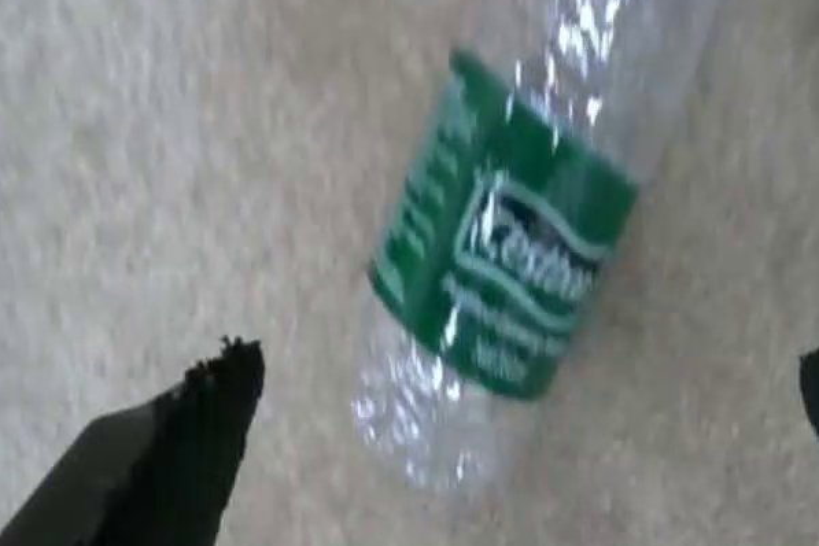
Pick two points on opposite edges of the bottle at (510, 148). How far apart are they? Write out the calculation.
Actual size ≈ 5.7 cm
Endpoints: (435, 115), (632, 203)
Size in pixels = √((632 - 435)² + (203 - 115)²) = 216 px
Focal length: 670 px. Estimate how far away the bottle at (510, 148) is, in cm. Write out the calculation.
Distance = focal length × actual size / size in pixels = 670 × 5.7 / 216 = 17.7 cm
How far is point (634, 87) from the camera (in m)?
0.17
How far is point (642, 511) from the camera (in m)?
0.23
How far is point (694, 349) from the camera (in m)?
0.22
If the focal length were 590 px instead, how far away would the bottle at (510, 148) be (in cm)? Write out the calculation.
Distance = focal length × actual size / size in pixels = 590 × 5.7 / 216 = 15.6 cm
